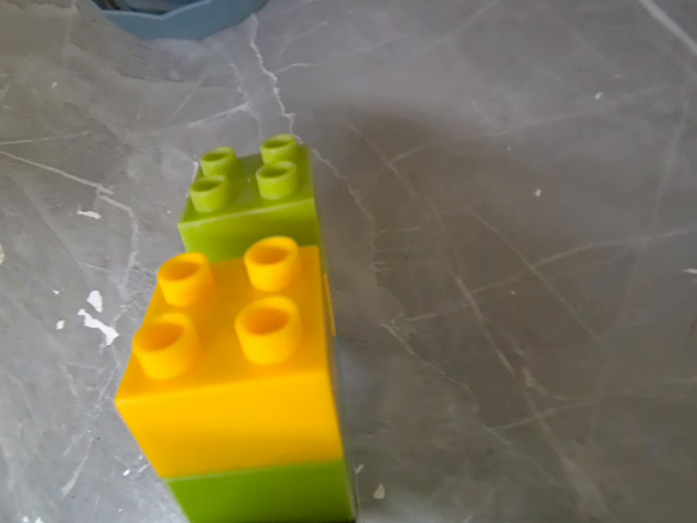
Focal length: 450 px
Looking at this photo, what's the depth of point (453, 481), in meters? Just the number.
0.153

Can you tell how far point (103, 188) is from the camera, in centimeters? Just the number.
20.0

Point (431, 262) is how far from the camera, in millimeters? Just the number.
170

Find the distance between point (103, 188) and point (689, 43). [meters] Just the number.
0.228

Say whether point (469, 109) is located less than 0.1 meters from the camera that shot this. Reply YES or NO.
NO

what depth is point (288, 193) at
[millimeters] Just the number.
101

